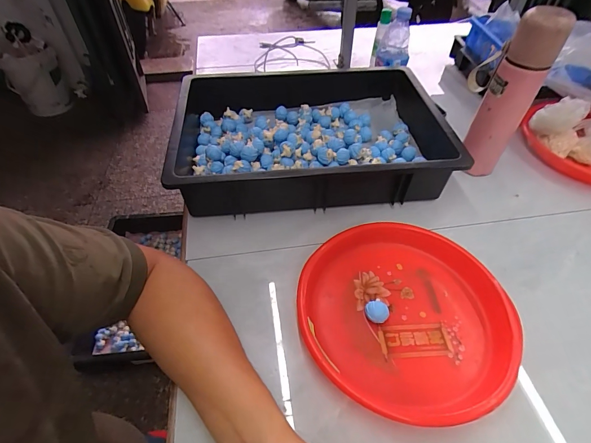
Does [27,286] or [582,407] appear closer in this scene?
[27,286]

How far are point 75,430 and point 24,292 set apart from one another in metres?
0.164

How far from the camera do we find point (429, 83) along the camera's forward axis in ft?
3.068

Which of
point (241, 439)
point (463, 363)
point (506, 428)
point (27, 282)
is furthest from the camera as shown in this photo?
point (463, 363)

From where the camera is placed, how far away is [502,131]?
538 mm

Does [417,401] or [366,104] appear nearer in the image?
[417,401]

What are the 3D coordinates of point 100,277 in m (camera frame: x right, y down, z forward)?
(-0.187, 0.054, 0.321)

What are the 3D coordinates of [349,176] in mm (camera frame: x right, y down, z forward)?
(79, -65, 486)

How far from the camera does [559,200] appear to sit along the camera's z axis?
566 mm

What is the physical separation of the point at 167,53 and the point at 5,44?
3.138ft

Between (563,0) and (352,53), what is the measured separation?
1.785 metres

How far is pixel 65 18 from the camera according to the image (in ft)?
5.389

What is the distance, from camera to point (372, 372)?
1.240 ft

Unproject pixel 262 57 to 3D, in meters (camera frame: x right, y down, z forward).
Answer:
(-0.086, -0.429, 0.879)

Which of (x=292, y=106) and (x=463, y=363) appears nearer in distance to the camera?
(x=463, y=363)

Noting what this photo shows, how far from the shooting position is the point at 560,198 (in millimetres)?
572

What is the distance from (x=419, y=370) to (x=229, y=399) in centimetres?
21.8

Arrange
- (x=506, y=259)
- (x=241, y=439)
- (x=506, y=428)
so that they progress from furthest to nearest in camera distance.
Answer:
(x=506, y=259) → (x=506, y=428) → (x=241, y=439)

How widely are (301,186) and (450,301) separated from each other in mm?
255

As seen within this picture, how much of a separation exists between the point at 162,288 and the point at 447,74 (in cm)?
88.4

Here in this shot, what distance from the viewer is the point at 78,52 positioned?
1.783 metres

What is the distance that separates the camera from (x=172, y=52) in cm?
242.6

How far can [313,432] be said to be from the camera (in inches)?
13.66
